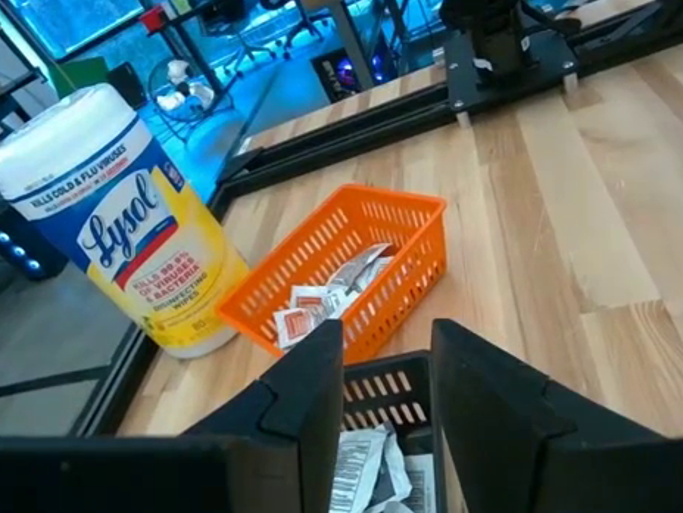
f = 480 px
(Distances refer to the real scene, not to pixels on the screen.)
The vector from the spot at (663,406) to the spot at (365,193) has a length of 24.7 centimetres.
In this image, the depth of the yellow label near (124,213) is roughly 33.9 centimetres.
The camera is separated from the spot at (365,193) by 39.3 centimetres.
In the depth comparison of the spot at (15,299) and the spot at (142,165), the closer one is the spot at (142,165).
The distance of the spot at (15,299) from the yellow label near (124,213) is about 361.4 centimetres.
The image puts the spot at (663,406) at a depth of 23.0 centimetres.
